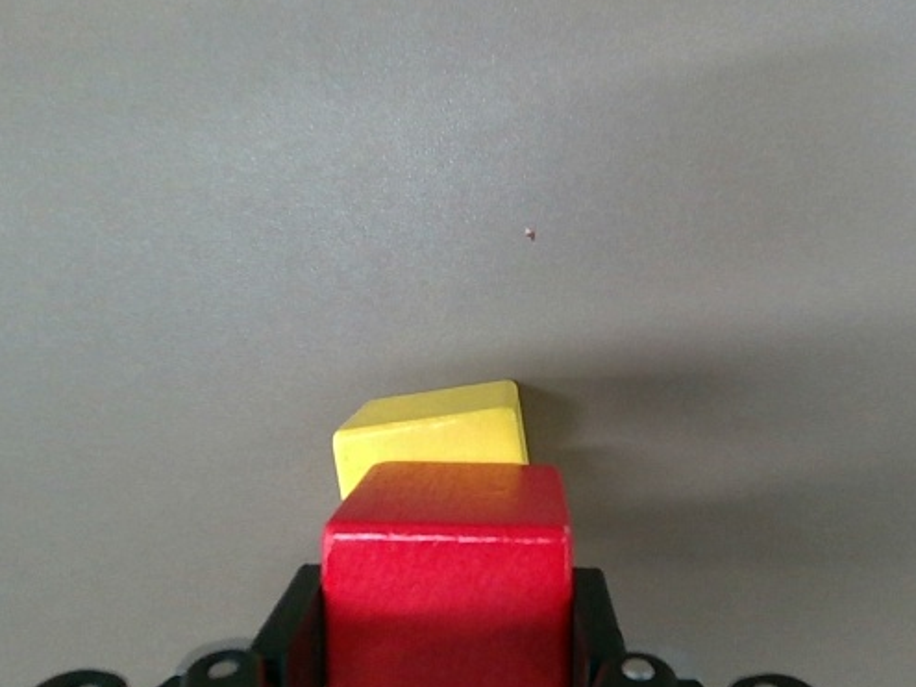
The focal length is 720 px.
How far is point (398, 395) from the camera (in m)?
0.23
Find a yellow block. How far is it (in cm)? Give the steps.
Pixel: (435, 432)
Edge pixels: (333, 454), (522, 417)
Size in pixels = sqrt((522 - 333)^2 + (454 - 417)^2) = 193 px
True size ≈ 5.1 cm
Depth = focal length * true size / size in pixels = 720 * 5.1 / 193 = 19.0 cm
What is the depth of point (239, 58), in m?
0.22
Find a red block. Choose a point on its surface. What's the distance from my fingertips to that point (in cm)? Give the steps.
Where the fingertips would meet: at (449, 605), depth ≈ 16.4 cm
Red block: at (446, 623), depth ≈ 14.3 cm
Forward = object depth - fingertip depth = 14.3 - 16.4 = -2.1 cm
Right of the fingertips ≈ 0.1 cm
Down from the fingertips ≈ -0.5 cm
Straight-line distance = sqrt(forward^2 + right^2 + down^2) = sqrt((-2.1)^2 + 0.1^2 + (-0.5)^2) = 2.2 cm
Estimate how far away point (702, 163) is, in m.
0.22
